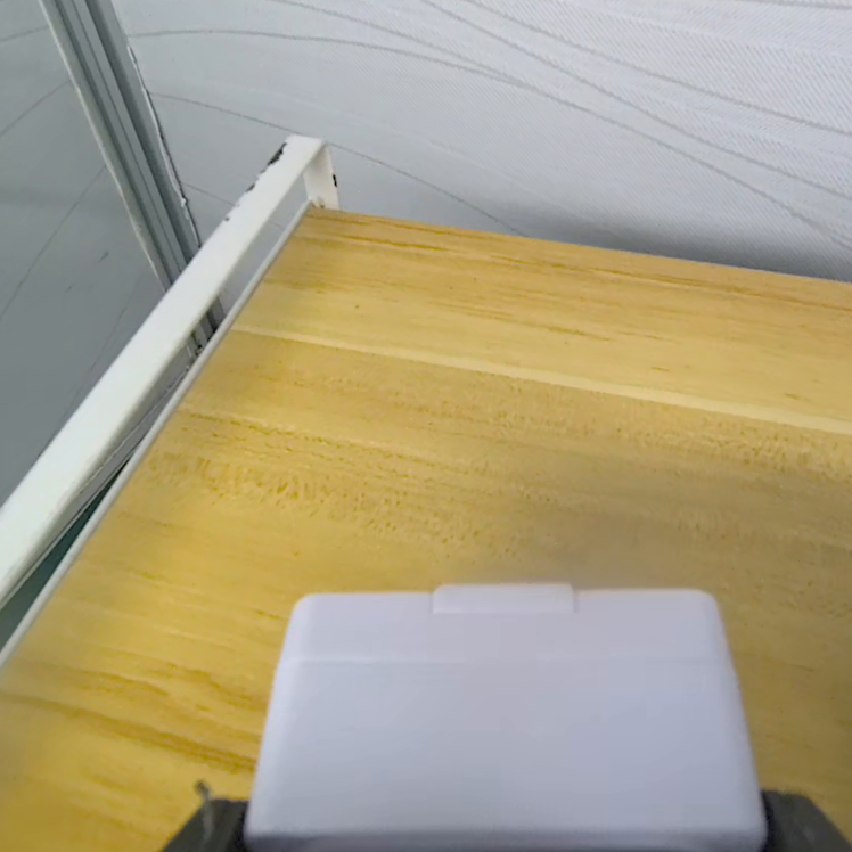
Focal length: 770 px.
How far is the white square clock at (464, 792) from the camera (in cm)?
8.4
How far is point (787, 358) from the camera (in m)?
0.210
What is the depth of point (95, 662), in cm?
15.7
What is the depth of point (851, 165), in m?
0.423
